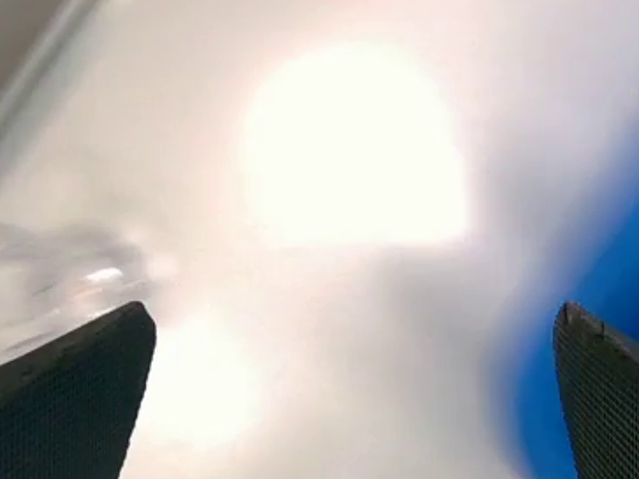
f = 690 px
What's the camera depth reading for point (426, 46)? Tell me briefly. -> 0.381 meters from the camera.
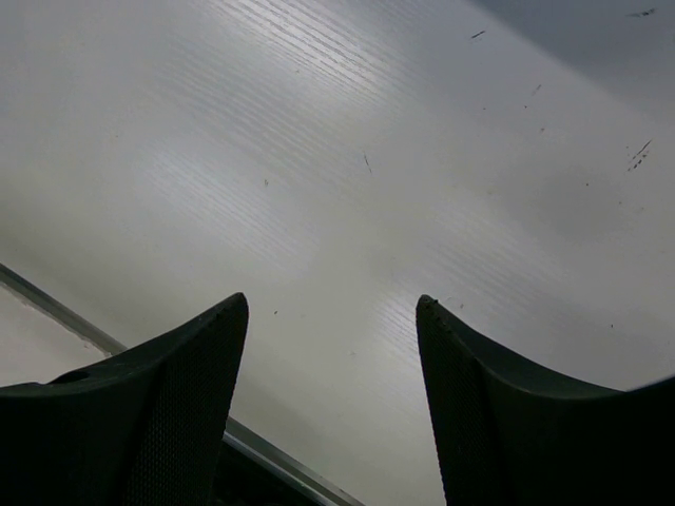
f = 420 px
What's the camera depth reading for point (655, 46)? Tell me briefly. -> 0.221 meters from the camera.
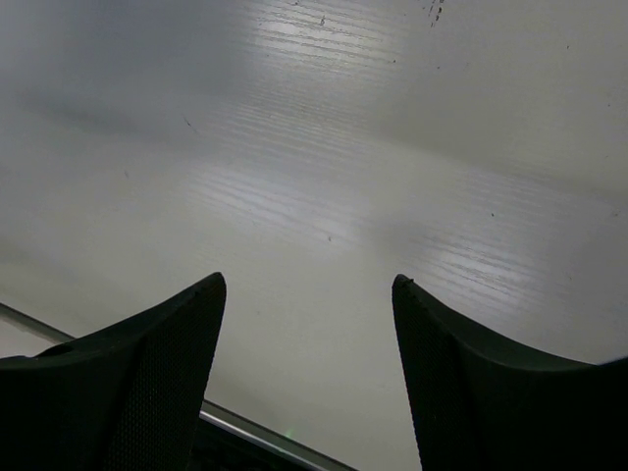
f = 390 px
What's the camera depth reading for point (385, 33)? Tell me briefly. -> 0.191 meters from the camera.
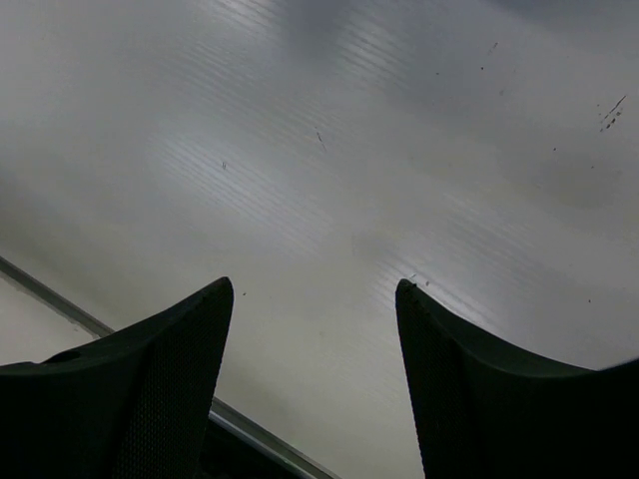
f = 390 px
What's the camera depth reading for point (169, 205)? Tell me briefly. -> 0.291 meters from the camera.
